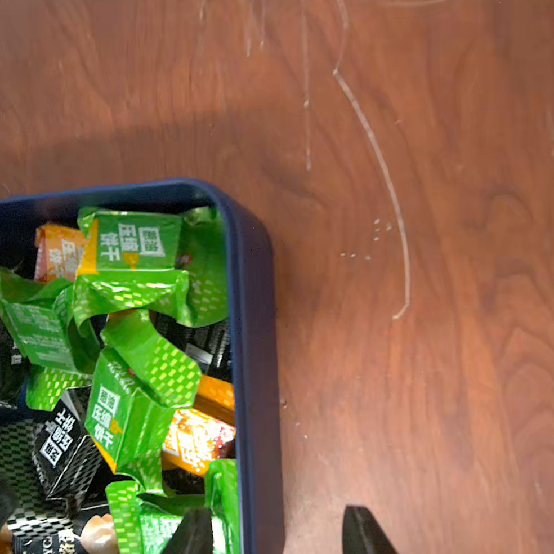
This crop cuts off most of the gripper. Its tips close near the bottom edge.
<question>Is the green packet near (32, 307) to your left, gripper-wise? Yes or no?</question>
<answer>yes</answer>
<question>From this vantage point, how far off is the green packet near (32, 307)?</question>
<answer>approximately 17.7cm</answer>
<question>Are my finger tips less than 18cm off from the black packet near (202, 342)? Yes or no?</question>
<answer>yes</answer>
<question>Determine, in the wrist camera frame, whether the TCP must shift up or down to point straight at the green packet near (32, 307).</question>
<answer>up</answer>
